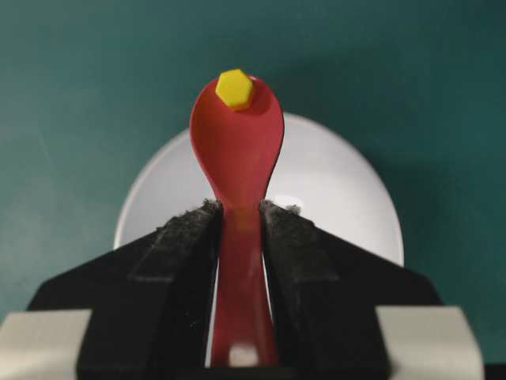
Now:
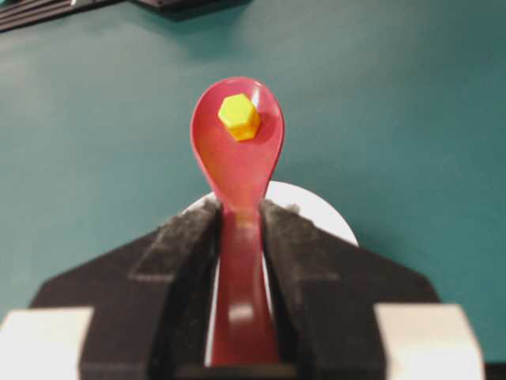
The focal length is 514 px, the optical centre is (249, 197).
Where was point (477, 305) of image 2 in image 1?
out of view
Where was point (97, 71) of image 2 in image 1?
out of view
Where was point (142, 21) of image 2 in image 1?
out of view
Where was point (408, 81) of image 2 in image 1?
out of view
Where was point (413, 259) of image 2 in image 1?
[455, 203]
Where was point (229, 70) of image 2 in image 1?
out of view
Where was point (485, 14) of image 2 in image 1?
out of view
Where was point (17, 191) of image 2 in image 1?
out of view
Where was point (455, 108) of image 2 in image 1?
out of view
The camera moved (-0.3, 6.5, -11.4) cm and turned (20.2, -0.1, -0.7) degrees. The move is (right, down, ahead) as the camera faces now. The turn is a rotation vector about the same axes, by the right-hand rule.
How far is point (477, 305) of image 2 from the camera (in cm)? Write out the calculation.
In image 1: out of view, so can't triangulate
Depth ≈ 38.4 cm
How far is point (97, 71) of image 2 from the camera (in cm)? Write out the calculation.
In image 1: out of view, so can't triangulate
Depth ≈ 59.4 cm
